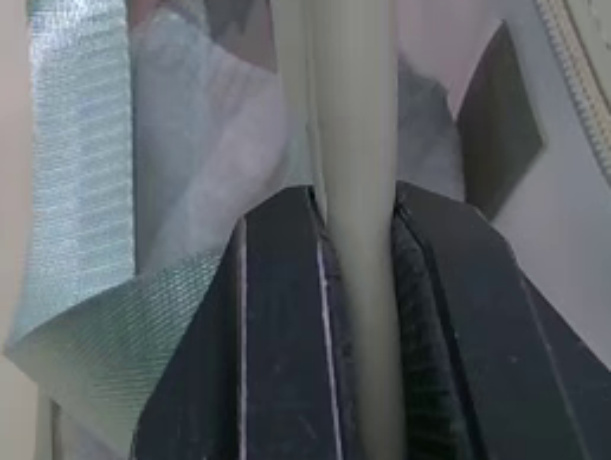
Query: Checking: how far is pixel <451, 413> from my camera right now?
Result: 6.5 cm.
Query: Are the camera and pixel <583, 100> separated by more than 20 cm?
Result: No.
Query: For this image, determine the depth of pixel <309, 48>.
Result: 8.7 cm.
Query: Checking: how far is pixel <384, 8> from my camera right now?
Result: 8.5 cm.
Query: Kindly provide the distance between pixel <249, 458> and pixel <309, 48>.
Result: 4.1 cm.
